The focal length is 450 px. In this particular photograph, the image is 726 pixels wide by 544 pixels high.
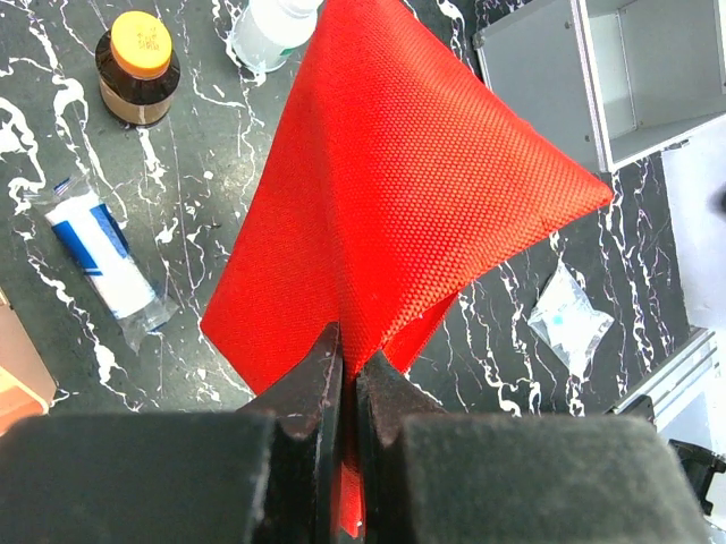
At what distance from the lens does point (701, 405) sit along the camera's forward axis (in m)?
0.727

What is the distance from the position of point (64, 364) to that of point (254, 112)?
0.756ft

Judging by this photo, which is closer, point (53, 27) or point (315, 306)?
point (315, 306)

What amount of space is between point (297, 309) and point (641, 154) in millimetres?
390

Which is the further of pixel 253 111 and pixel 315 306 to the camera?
pixel 253 111

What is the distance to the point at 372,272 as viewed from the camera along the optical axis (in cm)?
11.0

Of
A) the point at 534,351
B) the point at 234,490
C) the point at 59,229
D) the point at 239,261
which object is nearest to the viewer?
the point at 234,490

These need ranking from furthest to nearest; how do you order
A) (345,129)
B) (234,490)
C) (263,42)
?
(263,42) → (345,129) → (234,490)

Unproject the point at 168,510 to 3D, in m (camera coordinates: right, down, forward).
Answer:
(-0.012, 0.016, 0.029)

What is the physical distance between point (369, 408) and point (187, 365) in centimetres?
29.8

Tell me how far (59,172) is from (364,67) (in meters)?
0.254

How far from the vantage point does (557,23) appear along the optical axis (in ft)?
1.205

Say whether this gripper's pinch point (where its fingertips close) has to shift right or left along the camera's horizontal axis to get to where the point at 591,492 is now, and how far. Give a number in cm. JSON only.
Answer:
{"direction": "right", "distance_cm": 1.8}

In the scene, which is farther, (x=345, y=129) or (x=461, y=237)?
(x=345, y=129)

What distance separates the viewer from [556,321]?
53.2 centimetres

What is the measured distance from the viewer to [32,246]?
289 mm

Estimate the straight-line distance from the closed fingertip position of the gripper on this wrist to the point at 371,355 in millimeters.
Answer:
43

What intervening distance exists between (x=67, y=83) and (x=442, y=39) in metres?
0.326

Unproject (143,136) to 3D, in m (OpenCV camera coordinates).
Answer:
(-0.151, -0.099, 0.316)

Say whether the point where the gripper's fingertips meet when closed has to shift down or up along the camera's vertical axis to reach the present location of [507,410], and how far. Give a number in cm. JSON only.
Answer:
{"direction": "down", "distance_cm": 13.7}

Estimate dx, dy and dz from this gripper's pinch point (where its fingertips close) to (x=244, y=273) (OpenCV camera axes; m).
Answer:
(-0.040, -0.019, 0.021)

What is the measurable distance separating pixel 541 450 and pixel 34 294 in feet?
1.131

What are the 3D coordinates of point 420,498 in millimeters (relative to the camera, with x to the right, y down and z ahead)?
(4, 15, 30)

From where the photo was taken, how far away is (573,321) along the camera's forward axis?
547mm

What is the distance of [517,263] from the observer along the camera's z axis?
500 millimetres

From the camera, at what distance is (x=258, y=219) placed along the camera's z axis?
16.8cm

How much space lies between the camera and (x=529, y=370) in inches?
20.53
